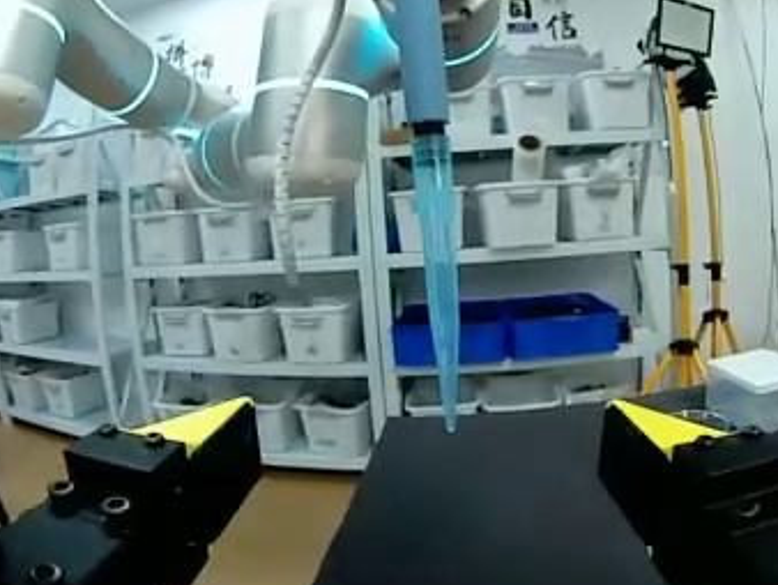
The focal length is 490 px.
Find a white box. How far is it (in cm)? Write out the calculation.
Pixel: (519, 210)
Edges: (482, 215), (555, 215)
Size in the image = 555 - 482 = 73 px
Physical size ≈ 26.6 cm
Distance = focal length × physical size / size in the image = 490 × 26.6 / 73 = 178.5 cm
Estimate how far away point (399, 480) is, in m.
0.465
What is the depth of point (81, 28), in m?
0.354
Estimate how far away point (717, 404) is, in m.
0.514
